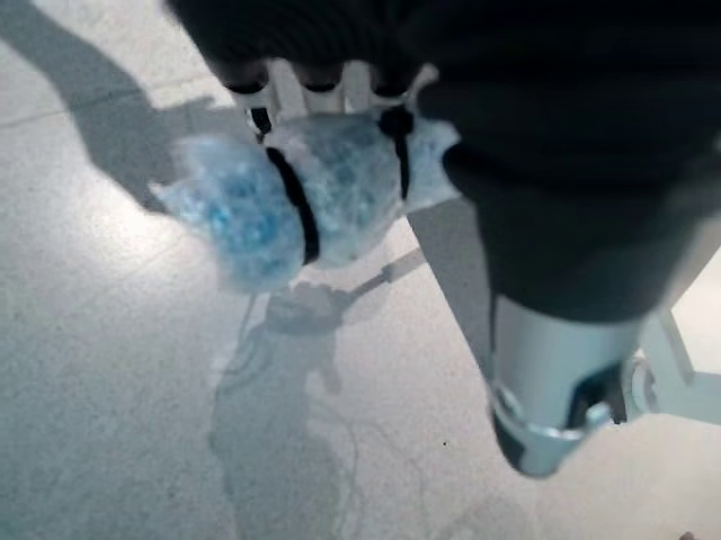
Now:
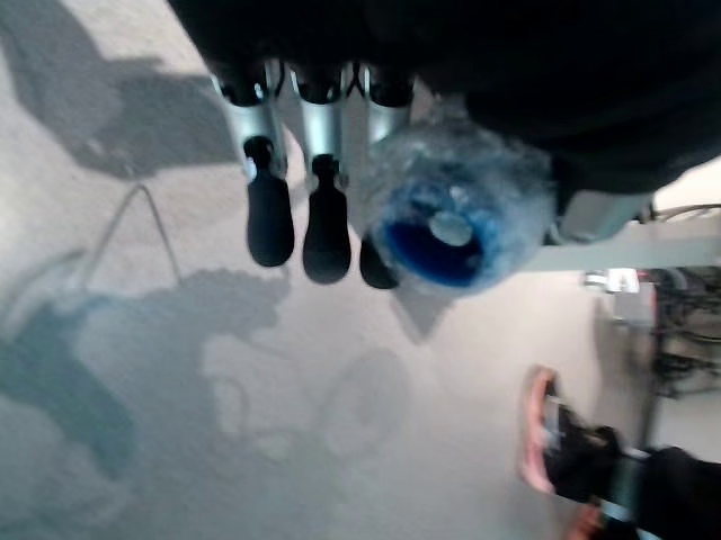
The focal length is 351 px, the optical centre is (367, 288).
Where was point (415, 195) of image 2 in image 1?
moved
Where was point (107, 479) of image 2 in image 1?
out of view
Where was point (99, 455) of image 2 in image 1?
[172, 521]
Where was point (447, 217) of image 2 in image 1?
moved
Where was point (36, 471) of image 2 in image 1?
[116, 522]
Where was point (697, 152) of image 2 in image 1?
on the gripper
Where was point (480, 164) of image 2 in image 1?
moved
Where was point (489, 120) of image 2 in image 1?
on the gripper
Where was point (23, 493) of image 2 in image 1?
out of view
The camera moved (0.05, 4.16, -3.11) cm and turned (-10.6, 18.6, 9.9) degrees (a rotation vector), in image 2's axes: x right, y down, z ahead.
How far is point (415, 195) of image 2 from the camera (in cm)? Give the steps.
Match in image 1: it moved, so can't triangulate
Depth by eye ≈ 13.3 cm
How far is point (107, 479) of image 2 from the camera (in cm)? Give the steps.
Match in image 1: out of view, so can't triangulate
Depth by eye ≈ 33.2 cm
